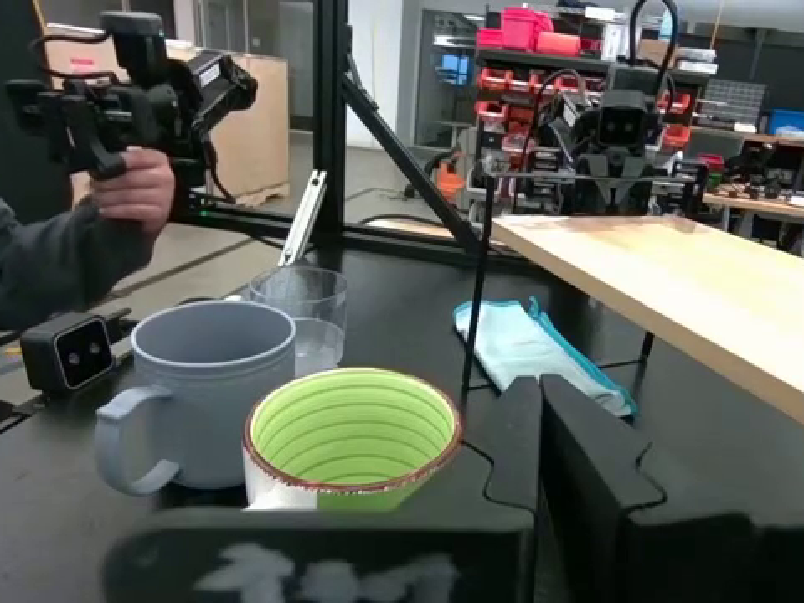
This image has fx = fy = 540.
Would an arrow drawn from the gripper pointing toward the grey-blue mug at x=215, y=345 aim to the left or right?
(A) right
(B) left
(B)
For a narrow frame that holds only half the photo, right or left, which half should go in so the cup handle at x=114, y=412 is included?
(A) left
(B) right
(A)
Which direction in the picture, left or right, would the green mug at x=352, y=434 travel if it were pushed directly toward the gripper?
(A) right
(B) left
(A)
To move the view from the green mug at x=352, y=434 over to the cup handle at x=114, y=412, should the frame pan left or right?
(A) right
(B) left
(B)
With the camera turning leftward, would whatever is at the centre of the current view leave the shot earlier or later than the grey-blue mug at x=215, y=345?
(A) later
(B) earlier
(B)
